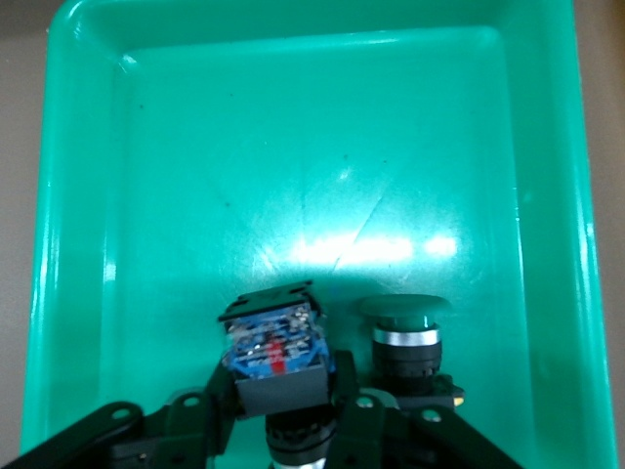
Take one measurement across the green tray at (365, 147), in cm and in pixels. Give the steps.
Physical size: about 24.5 cm
Opposite edges: (36, 234), (593, 234)
Apparent size = 593 - 36 = 557 px
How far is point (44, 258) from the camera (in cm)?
16.9
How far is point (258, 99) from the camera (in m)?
0.202
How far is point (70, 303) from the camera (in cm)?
18.1
